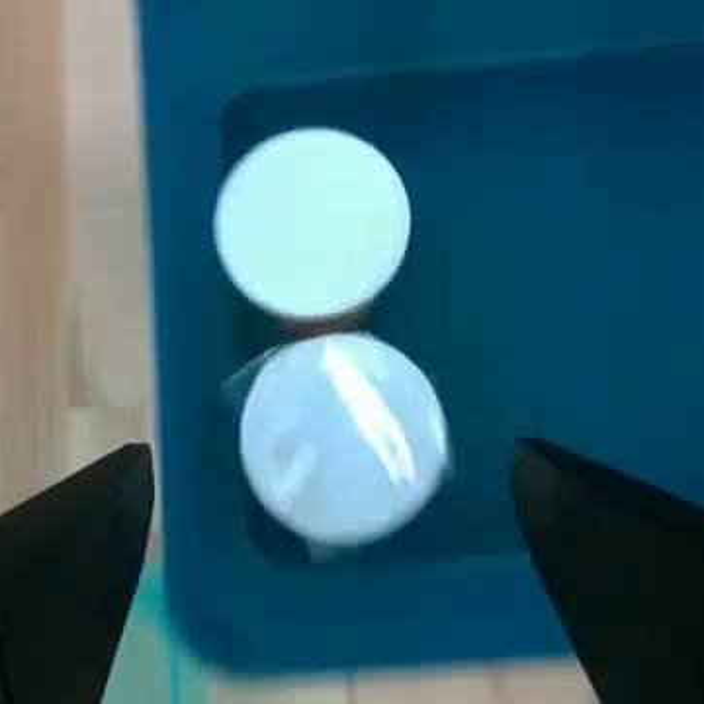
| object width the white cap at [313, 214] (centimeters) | 4.5 |
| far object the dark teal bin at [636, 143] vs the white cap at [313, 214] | dark teal bin |
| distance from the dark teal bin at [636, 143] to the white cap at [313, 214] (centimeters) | 13.9 |
